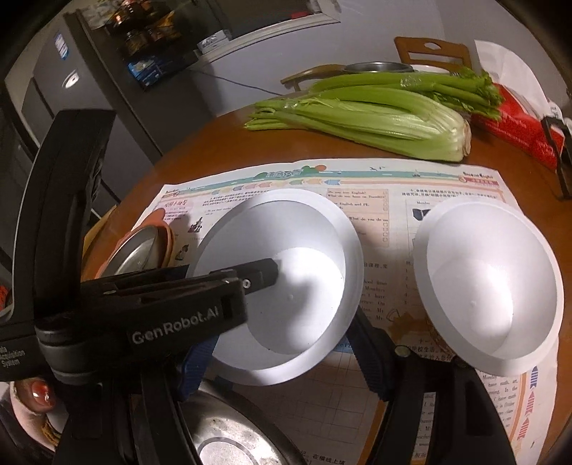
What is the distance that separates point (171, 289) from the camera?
0.246 feet

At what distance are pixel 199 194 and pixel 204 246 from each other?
0.201 meters

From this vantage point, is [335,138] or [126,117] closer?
[335,138]

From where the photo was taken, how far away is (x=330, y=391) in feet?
0.367

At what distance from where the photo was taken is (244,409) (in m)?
0.085

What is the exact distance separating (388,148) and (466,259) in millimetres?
160

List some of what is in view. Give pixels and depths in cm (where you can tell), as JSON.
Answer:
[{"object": "metal plate", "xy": [229, 429], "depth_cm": 11.1}, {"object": "dark cabinet", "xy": [107, 90]}]

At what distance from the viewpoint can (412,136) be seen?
18.5 cm

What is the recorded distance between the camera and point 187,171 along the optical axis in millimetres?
392

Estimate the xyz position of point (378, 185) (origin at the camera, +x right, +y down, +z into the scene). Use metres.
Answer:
(0.094, -0.064, 0.198)

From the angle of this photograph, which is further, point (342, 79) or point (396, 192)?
point (342, 79)

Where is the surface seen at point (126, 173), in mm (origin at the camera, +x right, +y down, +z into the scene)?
(-789, -385, 844)

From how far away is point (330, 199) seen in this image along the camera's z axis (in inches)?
8.12

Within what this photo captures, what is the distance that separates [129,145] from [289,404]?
3.451ft

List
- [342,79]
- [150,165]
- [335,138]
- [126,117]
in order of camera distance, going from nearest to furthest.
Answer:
[335,138] → [342,79] → [126,117] → [150,165]

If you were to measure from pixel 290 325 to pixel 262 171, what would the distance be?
0.214 metres

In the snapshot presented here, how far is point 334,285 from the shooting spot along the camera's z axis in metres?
0.132

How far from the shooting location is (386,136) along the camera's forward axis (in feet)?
0.692
